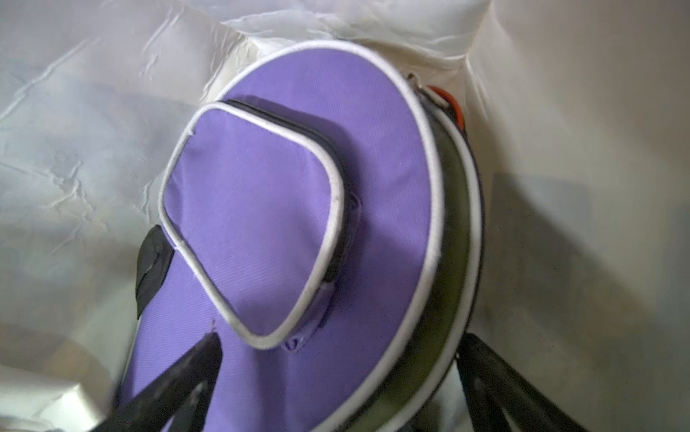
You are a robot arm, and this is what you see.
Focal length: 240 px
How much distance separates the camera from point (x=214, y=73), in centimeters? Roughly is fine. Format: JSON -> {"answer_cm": 20}
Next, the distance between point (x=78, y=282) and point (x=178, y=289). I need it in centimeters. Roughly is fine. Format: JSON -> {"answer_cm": 10}
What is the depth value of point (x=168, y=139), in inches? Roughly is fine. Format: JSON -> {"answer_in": 8}
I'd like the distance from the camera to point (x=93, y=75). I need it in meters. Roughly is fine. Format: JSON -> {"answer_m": 0.16}
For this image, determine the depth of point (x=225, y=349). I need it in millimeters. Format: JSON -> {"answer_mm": 113}
